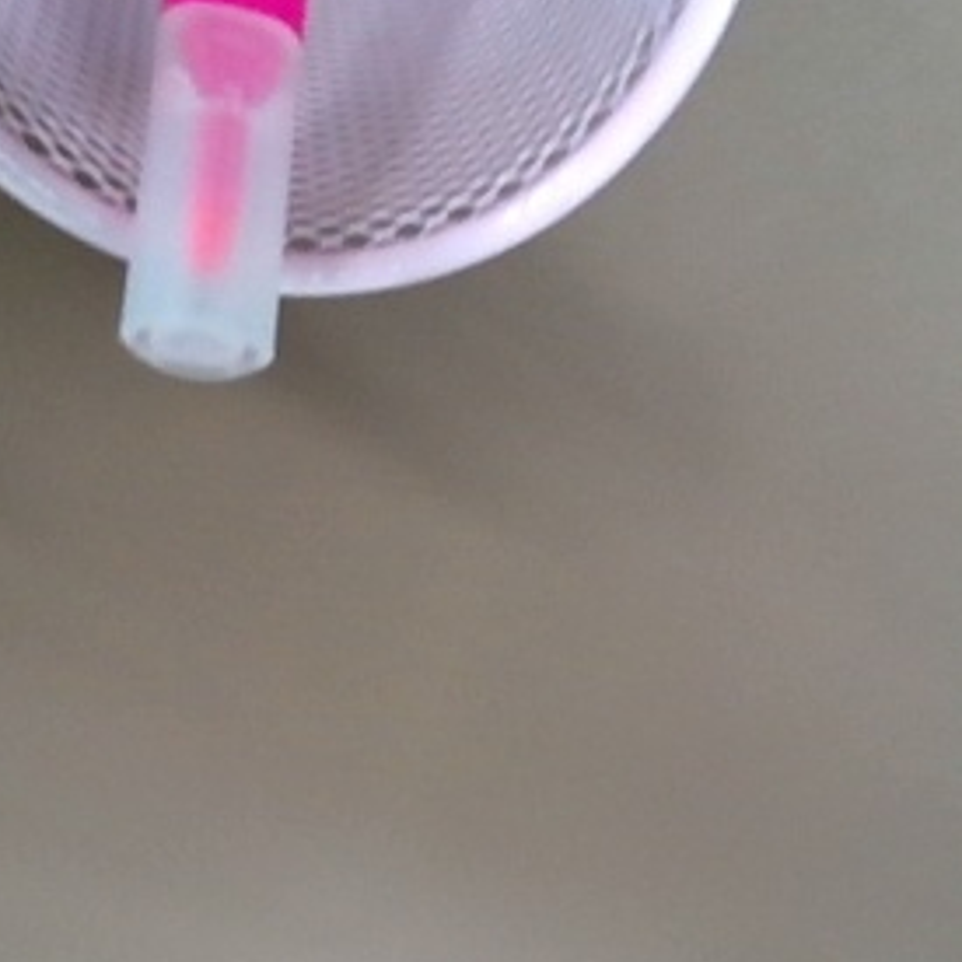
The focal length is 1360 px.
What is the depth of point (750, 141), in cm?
24.7
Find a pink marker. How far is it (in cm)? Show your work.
Location: (236, 15)
Edge pixels: (154, 80), (292, 98)
Size in pixels = √((292 − 154)² + (98 − 80)²) = 139 px
Physical size ≈ 1.5 cm
Depth = focal length × physical size ÷ size in pixels = 1360 × 1.5 ÷ 139 = 14.7 cm
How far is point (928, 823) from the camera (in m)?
0.415
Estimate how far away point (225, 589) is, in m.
0.308
